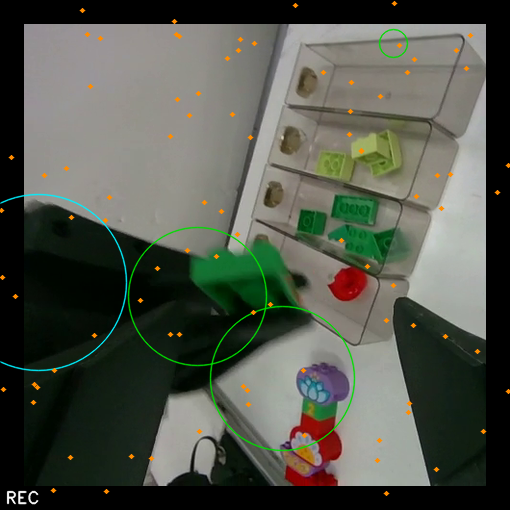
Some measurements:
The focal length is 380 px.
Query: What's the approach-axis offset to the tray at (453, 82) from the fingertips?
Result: 264 mm
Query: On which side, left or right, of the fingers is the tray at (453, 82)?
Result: right
